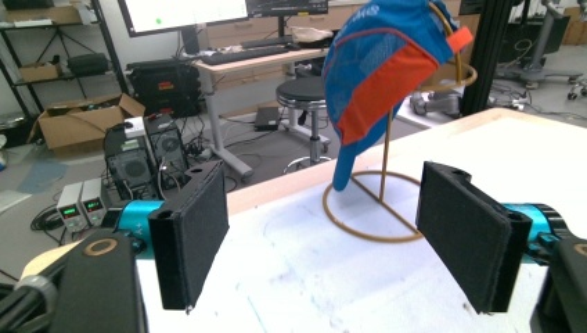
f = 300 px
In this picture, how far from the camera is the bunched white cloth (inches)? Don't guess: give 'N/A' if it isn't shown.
N/A
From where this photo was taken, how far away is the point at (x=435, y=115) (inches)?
90 inches
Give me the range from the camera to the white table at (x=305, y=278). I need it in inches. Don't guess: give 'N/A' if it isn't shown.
12 inches
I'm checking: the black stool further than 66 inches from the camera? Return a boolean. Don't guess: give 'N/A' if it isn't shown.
false
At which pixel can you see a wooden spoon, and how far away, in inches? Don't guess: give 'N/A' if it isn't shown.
N/A
